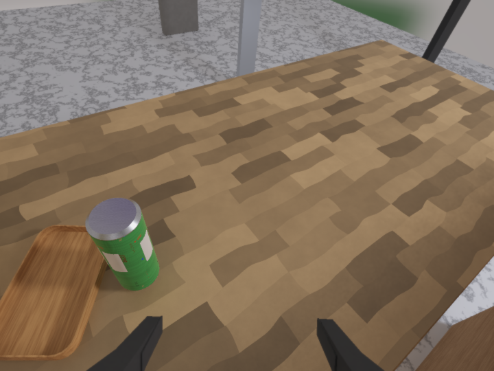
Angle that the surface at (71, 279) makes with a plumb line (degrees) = 90°
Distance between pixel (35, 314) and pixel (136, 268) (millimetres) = 141mm
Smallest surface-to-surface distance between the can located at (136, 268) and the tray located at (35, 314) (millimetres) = 19mm
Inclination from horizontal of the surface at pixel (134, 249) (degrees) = 90°
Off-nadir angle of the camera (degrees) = 42°
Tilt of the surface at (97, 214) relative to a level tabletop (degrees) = 0°
